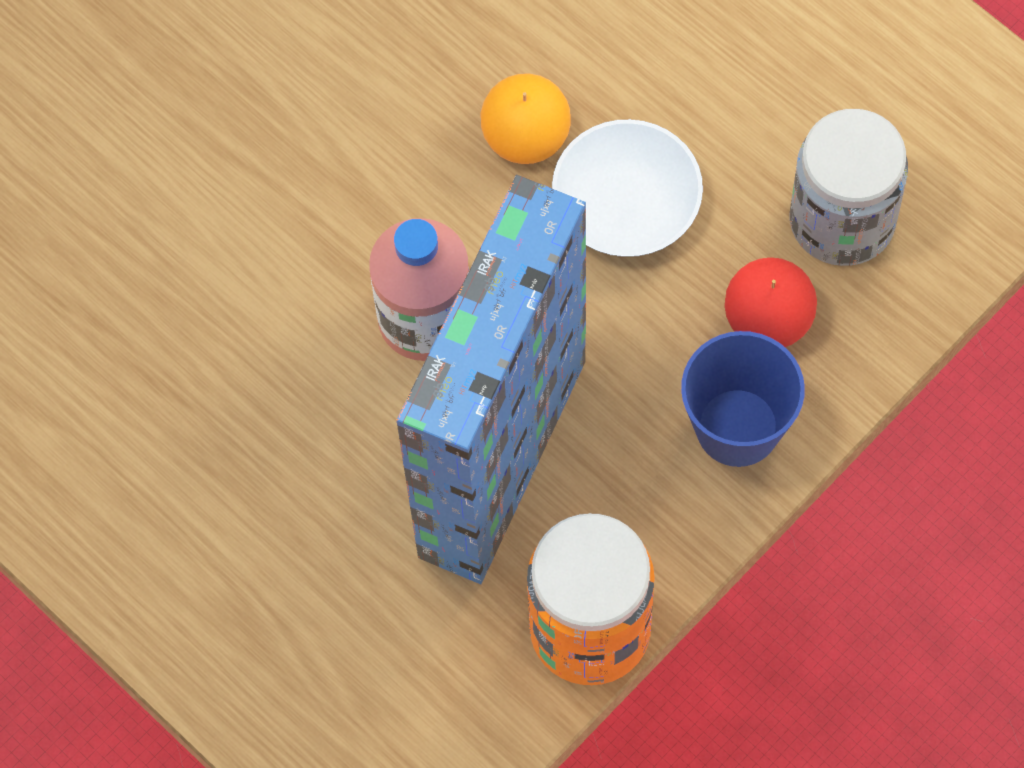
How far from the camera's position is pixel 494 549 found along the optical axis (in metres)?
2.209

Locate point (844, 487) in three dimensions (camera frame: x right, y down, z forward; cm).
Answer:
(33.5, 10.4, 315.7)

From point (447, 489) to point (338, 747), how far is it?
0.236 metres

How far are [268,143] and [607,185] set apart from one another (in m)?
0.256

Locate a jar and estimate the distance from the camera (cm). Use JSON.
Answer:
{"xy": [848, 187], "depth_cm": 219.6}

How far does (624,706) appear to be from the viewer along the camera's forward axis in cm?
307.9

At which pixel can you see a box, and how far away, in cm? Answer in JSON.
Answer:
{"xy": [496, 379], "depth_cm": 197.0}

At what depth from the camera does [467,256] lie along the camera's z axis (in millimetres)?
2199

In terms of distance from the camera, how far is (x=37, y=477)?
2251 millimetres

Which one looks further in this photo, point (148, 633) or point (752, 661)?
point (752, 661)

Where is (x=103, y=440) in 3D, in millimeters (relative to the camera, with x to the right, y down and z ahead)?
(-295, 41, 2260)

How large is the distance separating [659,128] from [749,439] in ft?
0.802

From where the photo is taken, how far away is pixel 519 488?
2210mm

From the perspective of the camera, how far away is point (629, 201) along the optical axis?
2315 millimetres

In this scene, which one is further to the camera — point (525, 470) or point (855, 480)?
point (855, 480)

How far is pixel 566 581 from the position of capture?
206.9 centimetres

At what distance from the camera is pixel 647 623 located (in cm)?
212.7

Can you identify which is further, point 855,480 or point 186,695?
point 855,480

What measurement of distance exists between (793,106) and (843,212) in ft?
0.536
